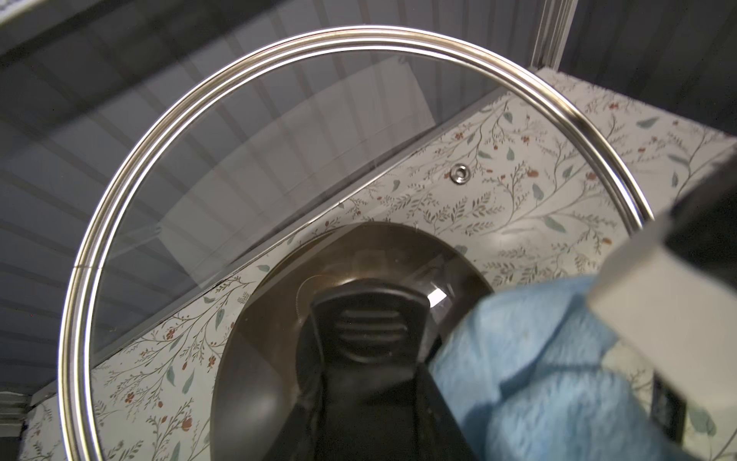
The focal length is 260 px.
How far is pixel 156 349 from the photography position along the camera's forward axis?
1.406 feet

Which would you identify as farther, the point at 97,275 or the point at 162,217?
the point at 162,217

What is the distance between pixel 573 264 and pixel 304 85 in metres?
0.42

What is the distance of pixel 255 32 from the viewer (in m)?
0.30

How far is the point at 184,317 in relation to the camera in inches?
17.50

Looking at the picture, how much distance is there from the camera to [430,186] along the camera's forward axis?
0.44 metres

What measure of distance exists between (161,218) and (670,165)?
73.1cm

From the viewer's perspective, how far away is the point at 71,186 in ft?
1.03

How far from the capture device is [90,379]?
0.14 m

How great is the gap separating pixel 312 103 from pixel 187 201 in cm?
23.6

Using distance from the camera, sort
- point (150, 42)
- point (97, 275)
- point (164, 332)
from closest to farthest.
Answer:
point (97, 275)
point (150, 42)
point (164, 332)

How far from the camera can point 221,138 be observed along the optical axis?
0.36m

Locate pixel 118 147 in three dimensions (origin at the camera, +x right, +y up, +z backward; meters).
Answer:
(-0.302, 0.093, -0.310)

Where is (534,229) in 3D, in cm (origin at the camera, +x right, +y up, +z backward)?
(23.0, -0.1, -35.7)

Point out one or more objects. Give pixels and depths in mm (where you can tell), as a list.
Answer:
- black handle (367, 319)
- pot lid (279, 160): 418 mm
- cloth (538, 379)

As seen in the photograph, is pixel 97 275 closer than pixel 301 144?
Yes

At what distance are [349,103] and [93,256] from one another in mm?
359

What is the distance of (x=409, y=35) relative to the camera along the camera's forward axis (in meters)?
0.15
